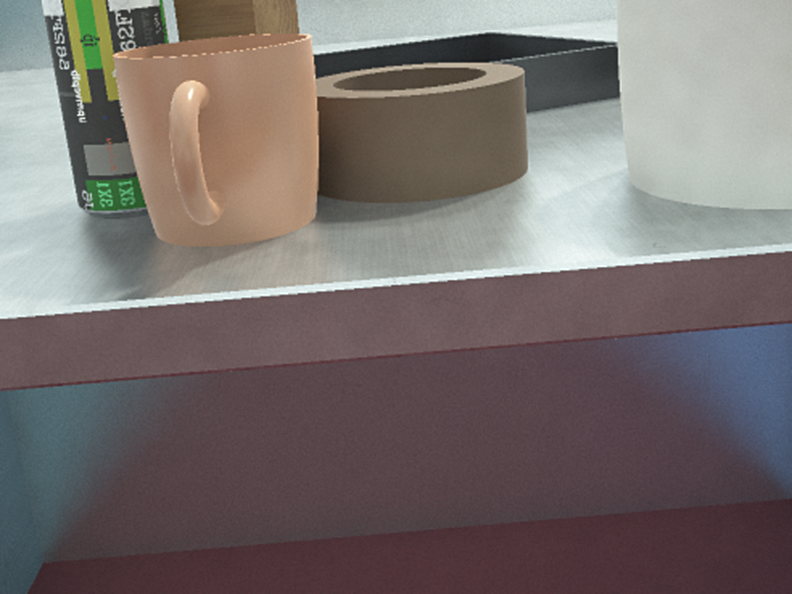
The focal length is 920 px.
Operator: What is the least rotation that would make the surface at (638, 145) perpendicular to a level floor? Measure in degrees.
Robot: 6
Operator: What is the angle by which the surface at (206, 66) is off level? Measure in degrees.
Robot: 90
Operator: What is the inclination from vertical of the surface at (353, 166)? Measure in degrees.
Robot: 0
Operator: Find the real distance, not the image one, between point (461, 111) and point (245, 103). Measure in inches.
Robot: 4
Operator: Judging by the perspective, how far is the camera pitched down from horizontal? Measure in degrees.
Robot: 21
